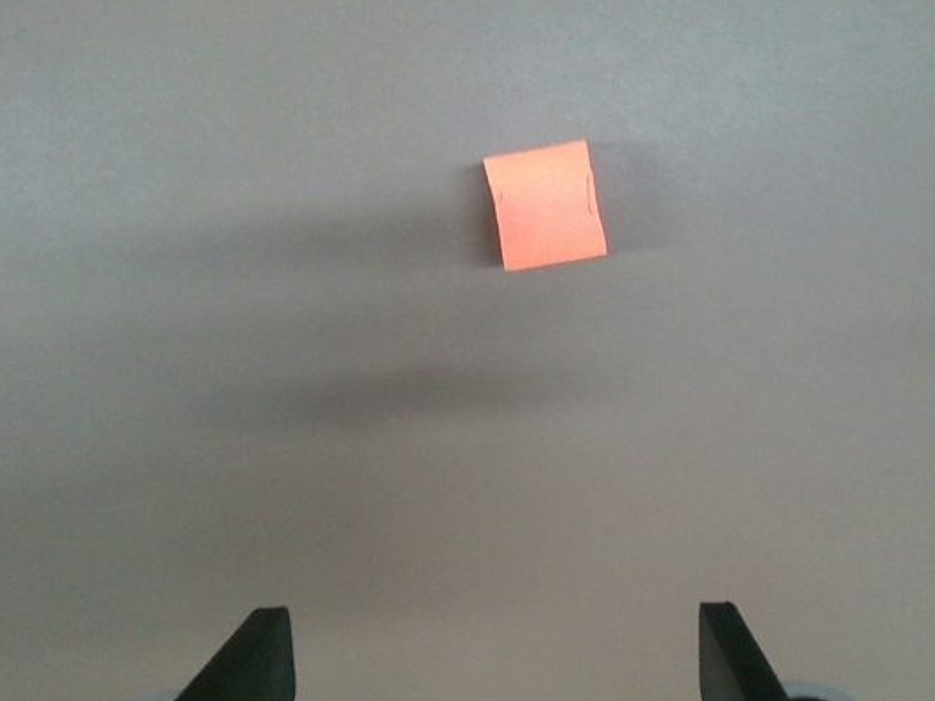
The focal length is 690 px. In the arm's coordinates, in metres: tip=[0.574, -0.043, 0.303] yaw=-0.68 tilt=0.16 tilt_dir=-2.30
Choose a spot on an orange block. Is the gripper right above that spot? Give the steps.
Orange block: at (547, 213)
Going straight down, the gripper lands at: (525, 326)
Error right in the picture ~ 0.015 m
Error up in the picture ~ 0.077 m
Picture right, in the arm's axes = (cos(yaw), sin(yaw)) = (cos(-0.68), sin(-0.68)) = (0.778, -0.629)
Picture up, in the arm's axes = (-sin(yaw), cos(yaw)) = (0.629, 0.778)
Move = error right * picture right + error up * picture up = 0.015 * (0.778, -0.629) + 0.077 * (0.629, 0.778) = (0.060, 0.050) m
New position = tip + move = (0.574, -0.043) + (0.060, 0.050) = (0.634, 0.007) m
Length of the move = sqrt(0.060**2 + 0.050**2) = 0.078 m
Lined up (within 0.02 m)? 0.078 >= 0.02, so no
